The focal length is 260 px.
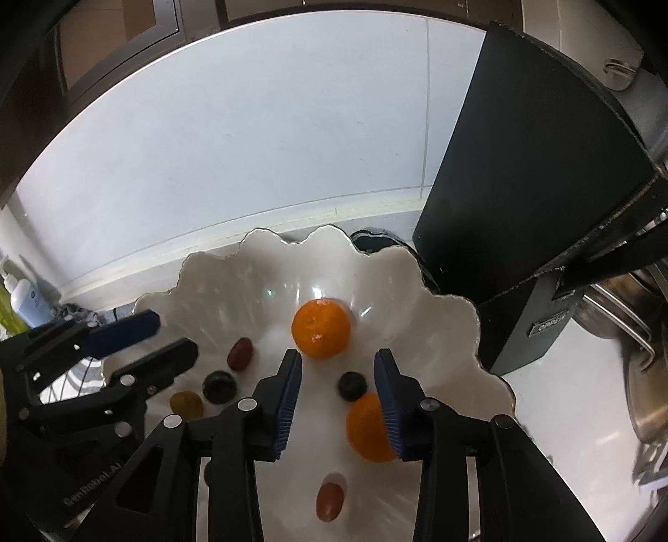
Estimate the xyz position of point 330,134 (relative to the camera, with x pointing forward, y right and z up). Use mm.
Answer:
(198, -7, 135)

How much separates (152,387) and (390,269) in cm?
16.8

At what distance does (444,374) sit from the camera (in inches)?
5.91

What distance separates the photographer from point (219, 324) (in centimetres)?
21.0

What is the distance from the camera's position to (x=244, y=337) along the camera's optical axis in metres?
0.214

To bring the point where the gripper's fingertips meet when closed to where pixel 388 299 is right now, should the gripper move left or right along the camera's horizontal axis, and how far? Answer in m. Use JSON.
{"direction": "right", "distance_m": 0.036}

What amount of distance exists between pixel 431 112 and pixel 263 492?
1.131 ft

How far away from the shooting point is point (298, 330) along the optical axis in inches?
7.40

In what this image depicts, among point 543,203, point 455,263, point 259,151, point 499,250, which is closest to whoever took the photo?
point 543,203

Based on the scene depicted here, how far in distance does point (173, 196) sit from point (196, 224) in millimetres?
42

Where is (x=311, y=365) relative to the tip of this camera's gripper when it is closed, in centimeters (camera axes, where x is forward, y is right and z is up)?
(6.9, -2.2, -2.6)

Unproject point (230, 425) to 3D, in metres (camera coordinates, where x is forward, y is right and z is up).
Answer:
(0.065, -0.033, -0.042)

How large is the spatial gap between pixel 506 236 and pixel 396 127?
152 millimetres

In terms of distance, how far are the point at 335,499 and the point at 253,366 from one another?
4.90 inches

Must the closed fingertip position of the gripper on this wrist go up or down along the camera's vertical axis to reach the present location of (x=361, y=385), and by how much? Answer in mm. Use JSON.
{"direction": "down", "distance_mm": 33}

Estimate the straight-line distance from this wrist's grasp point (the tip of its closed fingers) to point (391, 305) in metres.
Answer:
0.073

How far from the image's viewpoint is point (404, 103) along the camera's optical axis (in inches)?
7.10

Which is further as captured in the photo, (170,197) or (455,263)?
(170,197)

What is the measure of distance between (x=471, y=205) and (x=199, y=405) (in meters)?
0.243

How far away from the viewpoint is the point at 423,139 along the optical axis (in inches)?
8.29

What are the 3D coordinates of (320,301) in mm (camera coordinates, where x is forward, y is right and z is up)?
(193, -13, -11)

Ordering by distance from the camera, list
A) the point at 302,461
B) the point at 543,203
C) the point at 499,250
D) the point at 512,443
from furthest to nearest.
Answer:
the point at 302,461
the point at 499,250
the point at 543,203
the point at 512,443

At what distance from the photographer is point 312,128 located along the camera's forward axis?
0.625 feet

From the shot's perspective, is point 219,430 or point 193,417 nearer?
point 219,430

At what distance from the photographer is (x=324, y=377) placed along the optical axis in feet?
0.625

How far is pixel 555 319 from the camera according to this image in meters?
0.130
